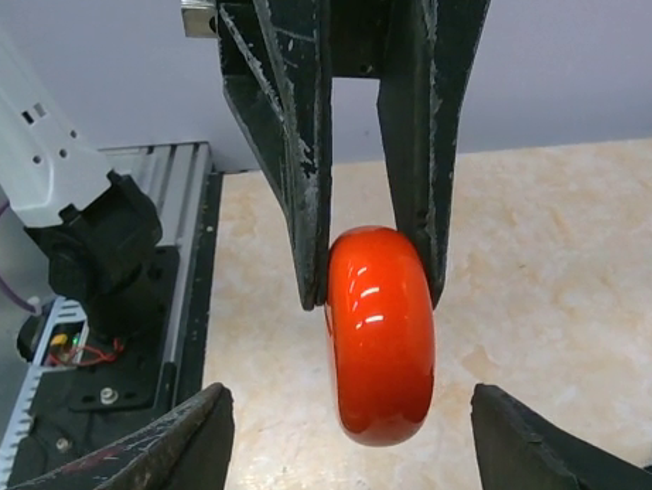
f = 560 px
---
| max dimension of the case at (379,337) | 0.046 m |
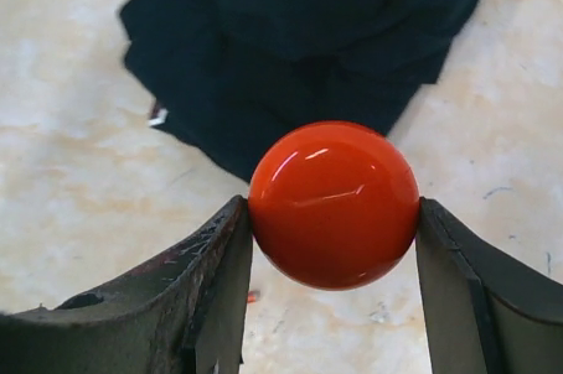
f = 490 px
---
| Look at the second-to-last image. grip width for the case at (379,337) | 0.020 m |
